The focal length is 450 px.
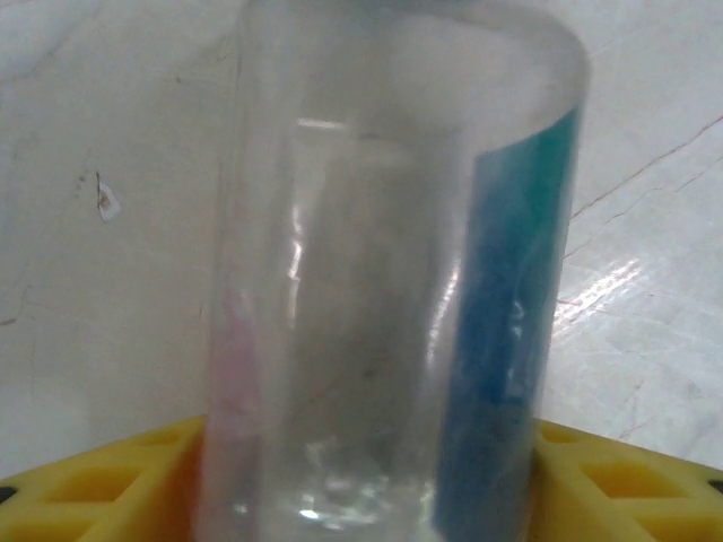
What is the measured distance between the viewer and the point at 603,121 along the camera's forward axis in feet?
0.352

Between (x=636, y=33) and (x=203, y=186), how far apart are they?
11.1 cm

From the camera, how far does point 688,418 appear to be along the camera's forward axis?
0.111 m

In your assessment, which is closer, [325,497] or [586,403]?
[325,497]

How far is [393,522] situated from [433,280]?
0.159 feet

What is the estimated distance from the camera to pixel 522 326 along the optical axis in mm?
99

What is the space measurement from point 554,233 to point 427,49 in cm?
5.2

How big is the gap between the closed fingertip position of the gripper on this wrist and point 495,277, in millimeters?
46

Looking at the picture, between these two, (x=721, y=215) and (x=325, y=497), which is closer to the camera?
(x=325, y=497)

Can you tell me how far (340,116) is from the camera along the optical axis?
9.8cm

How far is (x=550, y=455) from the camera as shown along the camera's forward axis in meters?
0.072

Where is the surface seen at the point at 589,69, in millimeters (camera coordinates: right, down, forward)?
(57, -49, 107)

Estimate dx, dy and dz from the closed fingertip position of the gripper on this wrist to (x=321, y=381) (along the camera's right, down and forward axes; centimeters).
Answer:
(-0.8, -1.2, 0.1)

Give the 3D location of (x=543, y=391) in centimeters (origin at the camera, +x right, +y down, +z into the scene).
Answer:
(4.7, 2.9, 10.9)

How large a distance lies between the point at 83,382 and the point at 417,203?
9.2cm

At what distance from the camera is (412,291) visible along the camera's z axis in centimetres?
9.7

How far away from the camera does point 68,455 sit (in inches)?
4.33

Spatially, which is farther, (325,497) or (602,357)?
(602,357)

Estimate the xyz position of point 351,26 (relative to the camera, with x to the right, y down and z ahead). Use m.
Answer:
(-0.001, -0.056, 0.100)

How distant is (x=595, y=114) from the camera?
0.352ft

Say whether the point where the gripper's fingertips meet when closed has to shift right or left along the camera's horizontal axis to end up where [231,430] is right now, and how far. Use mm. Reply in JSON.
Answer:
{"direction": "left", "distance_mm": 26}

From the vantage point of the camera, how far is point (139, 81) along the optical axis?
0.106 m

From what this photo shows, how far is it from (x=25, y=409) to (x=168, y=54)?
94 mm

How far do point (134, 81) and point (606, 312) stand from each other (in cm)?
12.9

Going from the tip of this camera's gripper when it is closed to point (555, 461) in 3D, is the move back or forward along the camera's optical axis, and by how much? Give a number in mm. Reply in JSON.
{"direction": "back", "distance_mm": 23}
